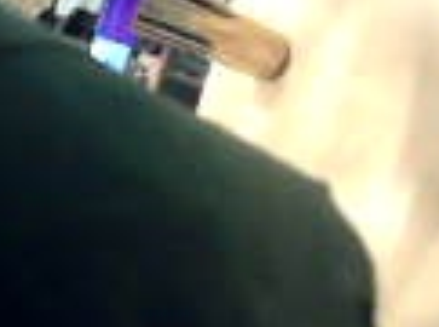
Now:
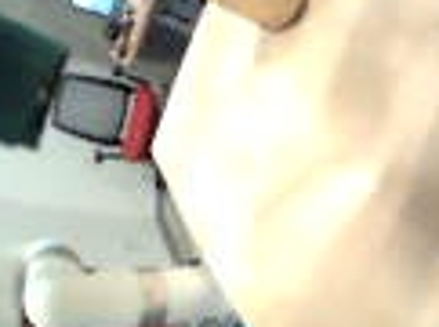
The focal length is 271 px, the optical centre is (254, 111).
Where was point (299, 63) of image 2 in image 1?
[286, 102]
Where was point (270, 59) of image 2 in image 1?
[266, 104]
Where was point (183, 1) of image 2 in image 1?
[189, 58]
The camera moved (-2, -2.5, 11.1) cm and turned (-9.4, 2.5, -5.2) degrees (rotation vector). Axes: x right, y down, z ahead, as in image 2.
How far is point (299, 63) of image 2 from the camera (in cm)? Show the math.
Match in image 1: (286, 102)
Lens distortion: small
With the camera's turn undone = (286, 102) rotated by (9.4, -2.5, 5.2) degrees = (277, 60)
Disparity in x = 277 - 299 = -22 px
Pixels from centre = 277 - 254 = 23 px
Depth = (focal length × move right - pixels from centre × move ahead) / disparity = (271 × (-2) - 23 × 11.1) / (-22) = (-542 - 255.3) / (-22) = -797.3 / (-22) = 36.2 cm
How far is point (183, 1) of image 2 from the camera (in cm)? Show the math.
Match in image 1: (189, 58)
Lens distortion: too large to triangulate
Estimated depth ≈ 219.2 cm
